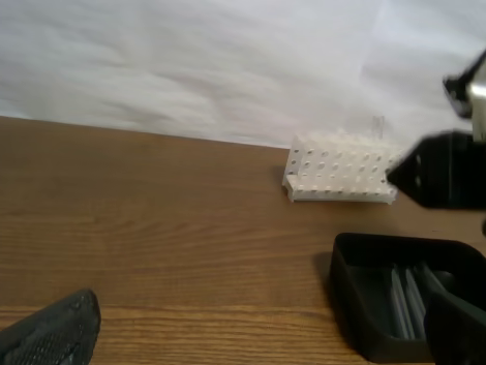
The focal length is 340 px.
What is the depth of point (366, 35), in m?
0.571
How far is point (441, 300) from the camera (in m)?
0.087
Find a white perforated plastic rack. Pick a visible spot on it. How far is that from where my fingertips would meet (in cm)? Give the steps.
Where the fingertips would meet: at (260, 311), depth ≈ 9.6 cm
White perforated plastic rack: at (339, 163), depth ≈ 48.9 cm
Ahead = object depth - fingertip depth = 48.9 - 9.6 = 39.3 cm
Right of the fingertips ≈ 11.7 cm
Down from the fingertips ≈ -6.9 cm
Distance = √(ahead² + right² + down²) = √(39.3² + 11.7² + (-6.9)²) = 41.6 cm
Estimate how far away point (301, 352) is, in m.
0.290
